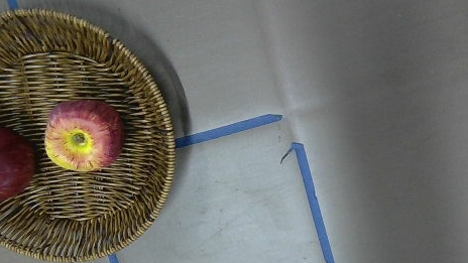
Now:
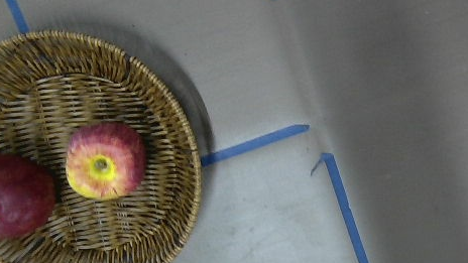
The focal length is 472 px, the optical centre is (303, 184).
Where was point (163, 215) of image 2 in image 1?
[137, 190]
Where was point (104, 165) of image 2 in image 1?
[82, 139]
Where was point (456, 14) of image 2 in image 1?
[426, 19]
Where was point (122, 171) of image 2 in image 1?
[98, 146]
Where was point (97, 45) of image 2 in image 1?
[82, 26]
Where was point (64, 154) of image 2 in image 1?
[45, 127]
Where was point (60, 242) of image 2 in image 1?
[36, 210]
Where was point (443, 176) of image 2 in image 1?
[405, 172]
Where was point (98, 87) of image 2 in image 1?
[82, 66]
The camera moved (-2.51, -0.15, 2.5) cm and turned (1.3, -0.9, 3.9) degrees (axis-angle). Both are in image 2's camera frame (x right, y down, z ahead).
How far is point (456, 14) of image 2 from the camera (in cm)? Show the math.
Match in image 1: (426, 19)
Lens distortion: small
Without the rotation = (426, 19) rotated by (-1.3, 0.9, -3.9) degrees = (422, 22)
Parallax in x = 422 − 456 = -34 px
Pixels from centre = 422 − 303 = 119 px
Depth = (focal length × move right − pixels from centre × move ahead) ÷ parallax = (472 × (-2.51) − 119 × 2.5) ÷ (-34) = (-1184.72 − 297.5) ÷ (-34) = -1482.22 ÷ (-34) = 43.6 cm
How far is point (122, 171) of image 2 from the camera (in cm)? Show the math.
Match in image 1: (98, 146)
Lens distortion: small
Without the rotation = (98, 146) rotated by (-1.3, 0.9, -3.9) degrees = (105, 171)
Parallax in x = 105 − 122 = -17 px
Pixels from centre = 105 − 303 = -198 px
Depth = (focal length × move right − pixels from centre × move ahead) ÷ parallax = (472 × (-2.51) − (-198) × 2.5) ÷ (-17) = (-1184.72 − (-495)) ÷ (-17) = -689.72 ÷ (-17) = 40.6 cm
